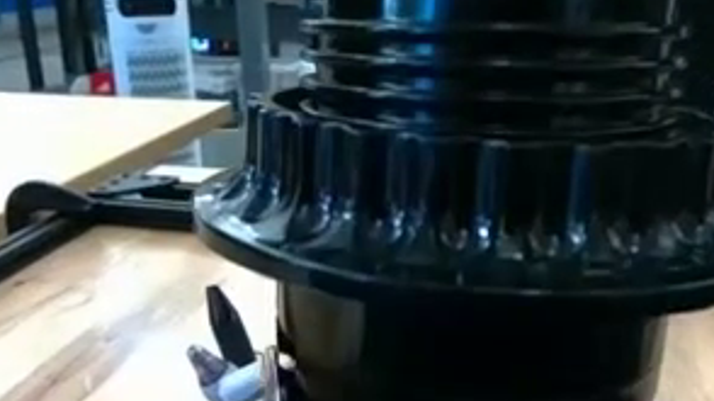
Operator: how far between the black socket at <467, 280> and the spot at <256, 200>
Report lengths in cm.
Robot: 2.4
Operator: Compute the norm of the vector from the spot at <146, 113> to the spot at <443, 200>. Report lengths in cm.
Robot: 103.6
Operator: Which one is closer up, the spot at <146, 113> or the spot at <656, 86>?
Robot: spot at <656, 86>
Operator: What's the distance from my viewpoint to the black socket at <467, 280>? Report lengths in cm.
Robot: 6.5
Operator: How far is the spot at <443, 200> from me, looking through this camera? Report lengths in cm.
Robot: 6.9
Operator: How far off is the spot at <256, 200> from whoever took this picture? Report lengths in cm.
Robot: 7.8
